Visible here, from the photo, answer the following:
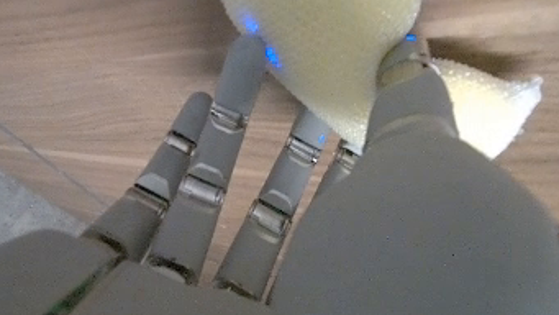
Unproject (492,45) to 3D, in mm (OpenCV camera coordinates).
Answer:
(76, -36, 142)

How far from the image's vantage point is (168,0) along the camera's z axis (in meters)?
0.177

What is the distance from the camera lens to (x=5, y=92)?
1.079 feet

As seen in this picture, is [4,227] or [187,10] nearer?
[187,10]

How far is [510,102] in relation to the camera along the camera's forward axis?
127 mm

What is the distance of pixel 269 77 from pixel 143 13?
70mm

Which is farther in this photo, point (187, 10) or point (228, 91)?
point (187, 10)

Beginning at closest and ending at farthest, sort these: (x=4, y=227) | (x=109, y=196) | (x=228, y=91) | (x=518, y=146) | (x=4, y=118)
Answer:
1. (x=228, y=91)
2. (x=518, y=146)
3. (x=4, y=118)
4. (x=109, y=196)
5. (x=4, y=227)

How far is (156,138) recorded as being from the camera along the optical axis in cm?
29.5

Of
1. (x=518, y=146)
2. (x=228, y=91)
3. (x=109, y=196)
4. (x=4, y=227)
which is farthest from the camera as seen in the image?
(x=4, y=227)

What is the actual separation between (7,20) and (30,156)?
29.4 centimetres

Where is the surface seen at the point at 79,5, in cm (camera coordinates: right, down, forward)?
(-10.9, -7.5, 20.0)

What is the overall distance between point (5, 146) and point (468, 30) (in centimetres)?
54.8

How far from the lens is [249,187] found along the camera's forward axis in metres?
0.306

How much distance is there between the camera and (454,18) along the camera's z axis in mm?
139

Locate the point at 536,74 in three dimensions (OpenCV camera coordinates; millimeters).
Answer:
(94, -27, 145)

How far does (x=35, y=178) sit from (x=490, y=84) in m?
0.621

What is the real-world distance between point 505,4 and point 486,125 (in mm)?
36

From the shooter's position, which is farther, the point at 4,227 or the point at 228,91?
the point at 4,227

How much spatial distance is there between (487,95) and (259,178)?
18.3 cm

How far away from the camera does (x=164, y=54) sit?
0.209 metres

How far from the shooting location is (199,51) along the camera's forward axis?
0.197 metres

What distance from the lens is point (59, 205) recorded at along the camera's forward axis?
662 millimetres
